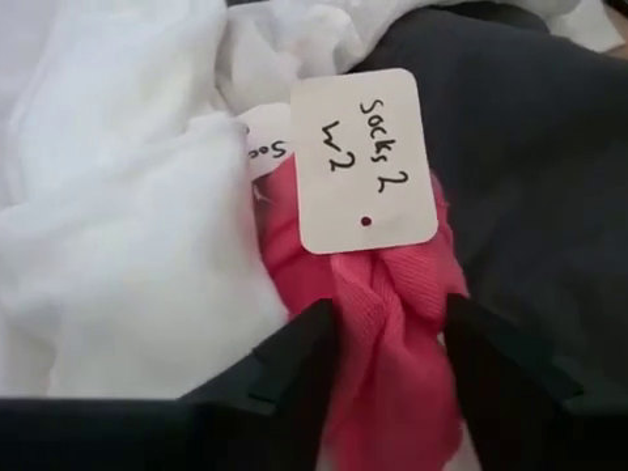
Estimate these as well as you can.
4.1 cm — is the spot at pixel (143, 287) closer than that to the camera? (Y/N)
N
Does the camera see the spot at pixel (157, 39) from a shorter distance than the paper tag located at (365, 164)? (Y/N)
N
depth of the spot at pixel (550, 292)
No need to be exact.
approx. 14 cm
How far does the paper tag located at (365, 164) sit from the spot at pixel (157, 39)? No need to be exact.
approx. 11 cm
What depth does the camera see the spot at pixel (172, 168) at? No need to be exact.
approx. 12 cm
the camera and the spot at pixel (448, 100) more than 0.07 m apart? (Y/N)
Y
